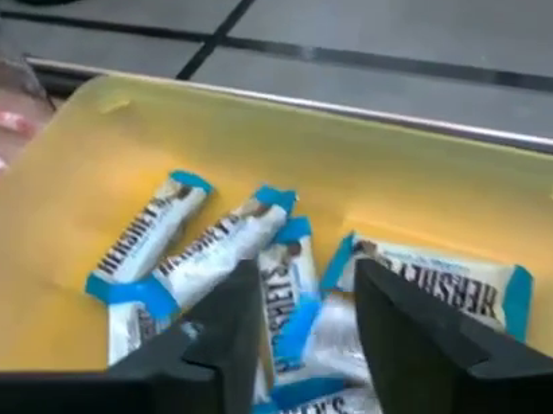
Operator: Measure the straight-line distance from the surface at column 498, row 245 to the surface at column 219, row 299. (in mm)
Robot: Roughly 162 millimeters
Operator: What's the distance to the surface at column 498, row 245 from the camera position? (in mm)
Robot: Roughly 199 millimeters
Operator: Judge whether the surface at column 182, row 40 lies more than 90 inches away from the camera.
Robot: No
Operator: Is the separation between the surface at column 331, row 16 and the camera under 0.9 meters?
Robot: No
